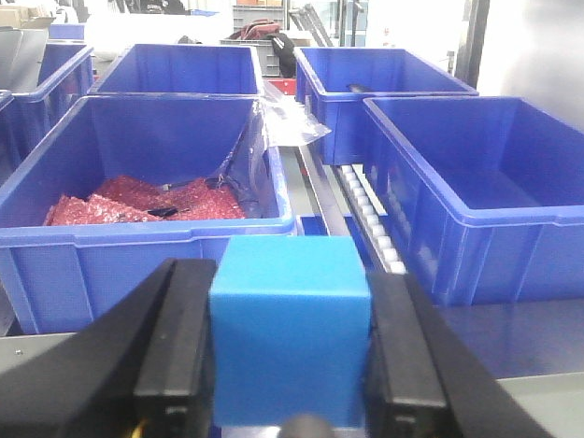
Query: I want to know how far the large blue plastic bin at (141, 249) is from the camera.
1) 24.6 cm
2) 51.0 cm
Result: 2) 51.0 cm
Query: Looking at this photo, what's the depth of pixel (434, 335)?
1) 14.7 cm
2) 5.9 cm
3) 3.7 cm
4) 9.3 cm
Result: 4) 9.3 cm
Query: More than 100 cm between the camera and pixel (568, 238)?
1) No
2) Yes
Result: 1) No
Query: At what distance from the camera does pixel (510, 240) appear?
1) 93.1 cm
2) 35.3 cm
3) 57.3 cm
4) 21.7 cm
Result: 3) 57.3 cm
